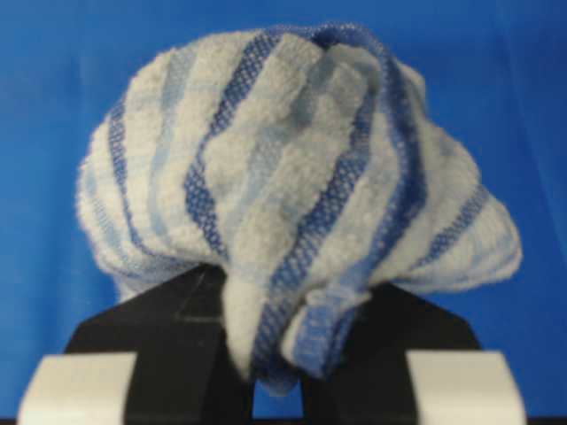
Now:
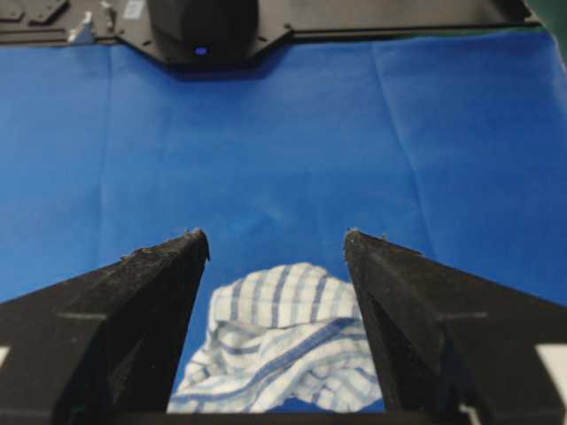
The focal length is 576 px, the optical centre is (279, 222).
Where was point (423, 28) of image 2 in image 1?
out of view
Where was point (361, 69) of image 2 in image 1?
out of view
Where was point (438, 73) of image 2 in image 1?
out of view
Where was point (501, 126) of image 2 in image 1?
out of view
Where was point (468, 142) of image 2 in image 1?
out of view
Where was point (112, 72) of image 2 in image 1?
out of view
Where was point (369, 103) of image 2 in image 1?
out of view
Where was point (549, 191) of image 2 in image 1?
out of view
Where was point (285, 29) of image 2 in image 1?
out of view
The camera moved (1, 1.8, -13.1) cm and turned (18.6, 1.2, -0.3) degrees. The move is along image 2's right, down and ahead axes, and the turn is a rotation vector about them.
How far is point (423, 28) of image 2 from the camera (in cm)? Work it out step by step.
In image 1: out of view, so can't triangulate
Depth by eye ≈ 74.7 cm
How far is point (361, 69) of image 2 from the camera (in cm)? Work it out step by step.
In image 1: out of view, so can't triangulate
Depth by eye ≈ 68.1 cm
